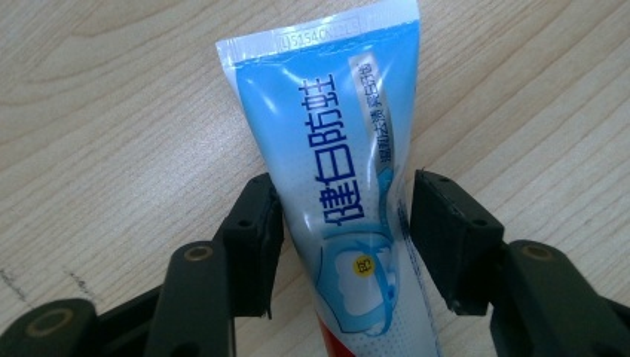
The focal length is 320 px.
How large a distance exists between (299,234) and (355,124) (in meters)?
0.03

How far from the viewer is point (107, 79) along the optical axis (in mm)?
111

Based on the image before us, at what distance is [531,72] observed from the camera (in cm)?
11.1

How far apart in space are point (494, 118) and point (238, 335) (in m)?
0.12

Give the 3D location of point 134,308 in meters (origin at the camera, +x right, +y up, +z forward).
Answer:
(-0.035, -0.025, 0.061)

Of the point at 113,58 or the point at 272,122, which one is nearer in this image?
the point at 272,122

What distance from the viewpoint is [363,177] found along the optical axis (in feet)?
0.26

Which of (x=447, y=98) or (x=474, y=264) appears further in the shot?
(x=447, y=98)

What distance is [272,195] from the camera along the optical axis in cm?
8.6

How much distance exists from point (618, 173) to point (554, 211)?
0.085 feet

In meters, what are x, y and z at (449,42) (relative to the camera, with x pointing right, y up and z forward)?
(0.046, 0.047, 0.110)

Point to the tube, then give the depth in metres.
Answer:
[327,134], 0.077 metres

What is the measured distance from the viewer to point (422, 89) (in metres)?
0.11

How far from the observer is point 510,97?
11.2 cm

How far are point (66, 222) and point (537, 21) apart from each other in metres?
0.18

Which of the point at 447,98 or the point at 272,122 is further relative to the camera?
the point at 447,98

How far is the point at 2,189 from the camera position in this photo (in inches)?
4.58

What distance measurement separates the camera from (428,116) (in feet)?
0.37
